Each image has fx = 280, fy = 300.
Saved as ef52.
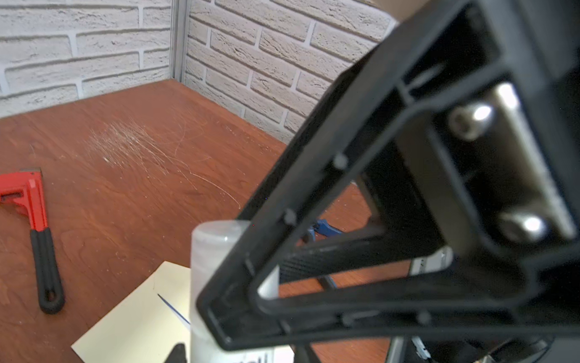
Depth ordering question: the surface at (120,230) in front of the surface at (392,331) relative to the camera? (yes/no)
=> No.
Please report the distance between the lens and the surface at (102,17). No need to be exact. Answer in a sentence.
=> Its depth is about 564 millimetres.
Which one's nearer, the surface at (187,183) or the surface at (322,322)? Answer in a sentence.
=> I'd say the surface at (322,322).
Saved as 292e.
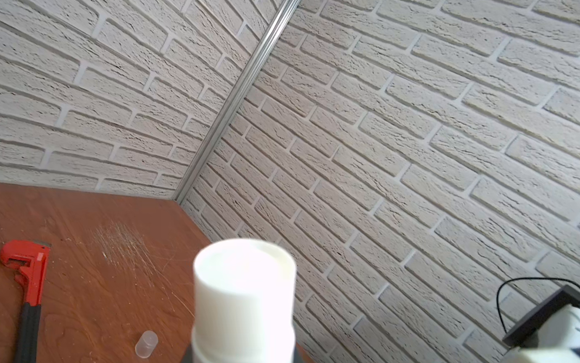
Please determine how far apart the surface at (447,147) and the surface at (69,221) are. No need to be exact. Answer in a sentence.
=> My estimate is 789 millimetres.
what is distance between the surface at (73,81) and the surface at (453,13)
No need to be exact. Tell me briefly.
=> 806 millimetres or so.
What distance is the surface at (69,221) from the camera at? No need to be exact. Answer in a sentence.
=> The depth is 489 millimetres.
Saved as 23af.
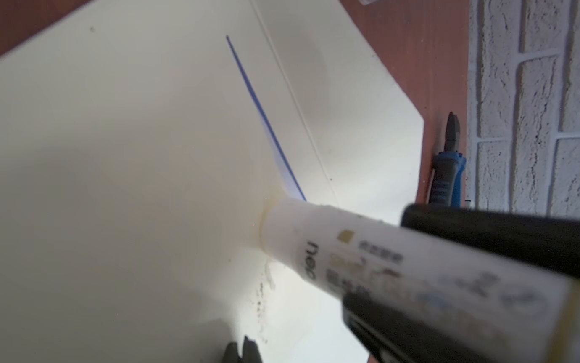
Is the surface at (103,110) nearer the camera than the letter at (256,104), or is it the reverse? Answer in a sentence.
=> The surface at (103,110) sits closer.
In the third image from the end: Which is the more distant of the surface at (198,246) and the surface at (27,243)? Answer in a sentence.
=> The farther one is the surface at (27,243).
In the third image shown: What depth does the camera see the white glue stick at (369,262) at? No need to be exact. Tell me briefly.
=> 74 millimetres, roughly.
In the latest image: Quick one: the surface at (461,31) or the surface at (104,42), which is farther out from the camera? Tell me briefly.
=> The surface at (461,31), by depth.
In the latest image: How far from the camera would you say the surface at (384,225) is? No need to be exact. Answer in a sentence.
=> The depth is 81 millimetres.
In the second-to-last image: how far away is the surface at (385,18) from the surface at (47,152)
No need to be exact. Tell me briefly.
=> Straight line: 827 millimetres.
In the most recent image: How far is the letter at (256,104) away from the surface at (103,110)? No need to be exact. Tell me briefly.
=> roughly 50 millimetres
